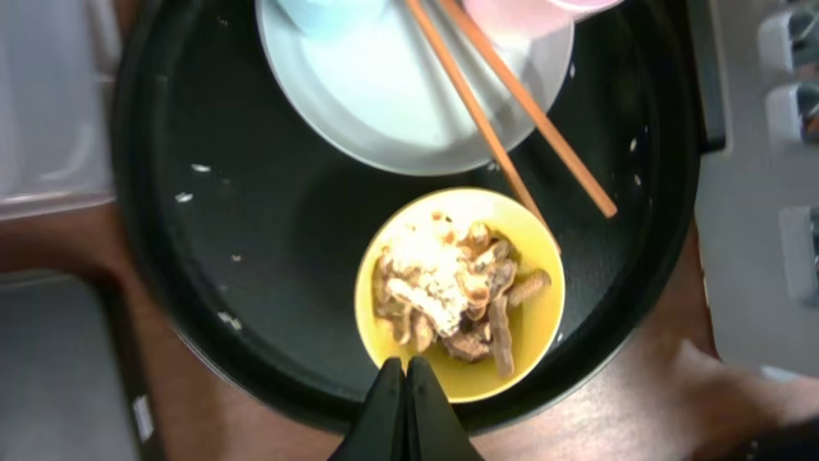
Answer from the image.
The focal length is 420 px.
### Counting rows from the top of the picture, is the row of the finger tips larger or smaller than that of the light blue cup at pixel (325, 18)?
The row number is larger for the finger tips.

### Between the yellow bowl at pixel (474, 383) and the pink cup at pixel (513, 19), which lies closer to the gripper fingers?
The yellow bowl — that one's closer.

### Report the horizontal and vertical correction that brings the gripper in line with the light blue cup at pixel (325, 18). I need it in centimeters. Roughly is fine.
The move is 4 cm to the left and 8 cm up.

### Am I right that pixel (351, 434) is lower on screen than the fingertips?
Yes.

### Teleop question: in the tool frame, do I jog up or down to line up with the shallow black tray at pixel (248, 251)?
In the tool frame, pointing straight at the shallow black tray at pixel (248, 251) requires the gripper to move down.

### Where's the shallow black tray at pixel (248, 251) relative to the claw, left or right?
Left.

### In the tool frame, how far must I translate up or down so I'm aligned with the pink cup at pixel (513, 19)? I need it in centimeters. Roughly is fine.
In the gripper frame, the vertical correction needed to align with the pink cup at pixel (513, 19) is 8 cm up.

